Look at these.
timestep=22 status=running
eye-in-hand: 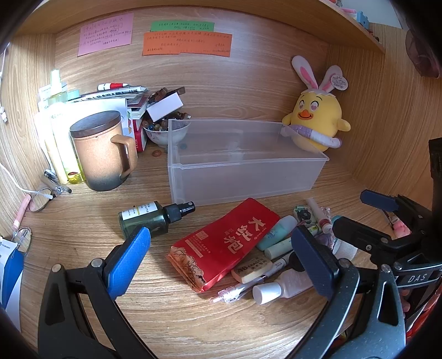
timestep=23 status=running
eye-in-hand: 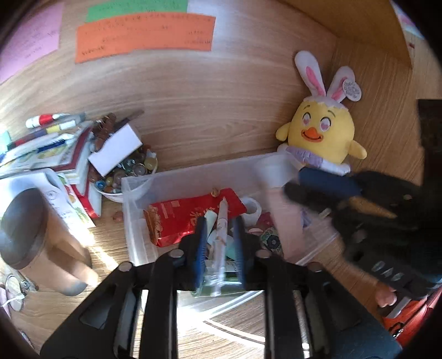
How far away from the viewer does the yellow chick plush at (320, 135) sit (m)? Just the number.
0.280
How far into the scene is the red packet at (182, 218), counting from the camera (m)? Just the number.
0.206
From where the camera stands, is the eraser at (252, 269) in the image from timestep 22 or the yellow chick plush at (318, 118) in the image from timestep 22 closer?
eraser
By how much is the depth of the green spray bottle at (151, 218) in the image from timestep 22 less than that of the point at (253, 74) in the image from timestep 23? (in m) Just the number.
0.099
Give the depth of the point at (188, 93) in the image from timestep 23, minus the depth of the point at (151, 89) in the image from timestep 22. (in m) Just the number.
-0.094
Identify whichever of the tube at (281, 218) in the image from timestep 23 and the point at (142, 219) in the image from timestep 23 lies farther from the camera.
point at (142, 219) in the image from timestep 23
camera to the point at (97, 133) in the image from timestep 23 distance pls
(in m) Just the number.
0.183
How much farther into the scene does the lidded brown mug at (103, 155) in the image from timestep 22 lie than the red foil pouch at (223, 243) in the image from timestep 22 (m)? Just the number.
0.029
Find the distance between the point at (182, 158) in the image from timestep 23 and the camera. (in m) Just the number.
0.328
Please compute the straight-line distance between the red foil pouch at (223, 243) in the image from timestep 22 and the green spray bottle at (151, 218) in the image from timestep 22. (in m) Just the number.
0.084
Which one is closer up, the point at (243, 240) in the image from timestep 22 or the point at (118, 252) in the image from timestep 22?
point at (118, 252) in the image from timestep 22
